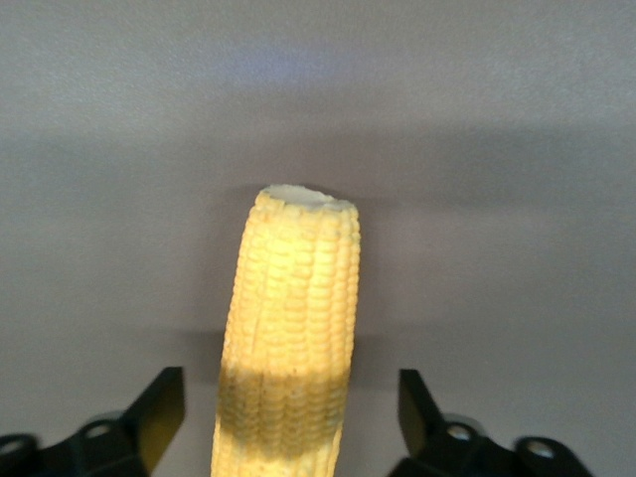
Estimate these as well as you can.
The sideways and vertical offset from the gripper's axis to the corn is 0.3cm right and 3.8cm up.
